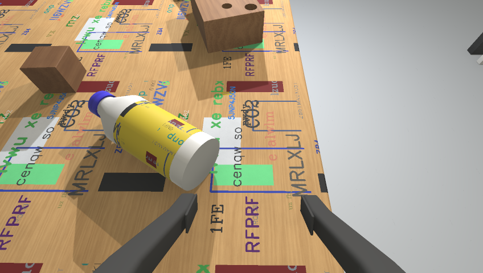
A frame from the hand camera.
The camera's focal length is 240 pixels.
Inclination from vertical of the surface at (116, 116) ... 65°
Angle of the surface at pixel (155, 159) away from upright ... 33°
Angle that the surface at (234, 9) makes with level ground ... 1°
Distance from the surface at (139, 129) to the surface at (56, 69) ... 0.169 metres
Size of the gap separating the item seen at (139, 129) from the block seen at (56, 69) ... 0.077 metres
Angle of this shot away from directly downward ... 34°
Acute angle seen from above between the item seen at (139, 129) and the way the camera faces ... 56°
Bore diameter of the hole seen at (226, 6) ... 0.016 metres
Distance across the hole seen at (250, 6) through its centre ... 0.019 metres
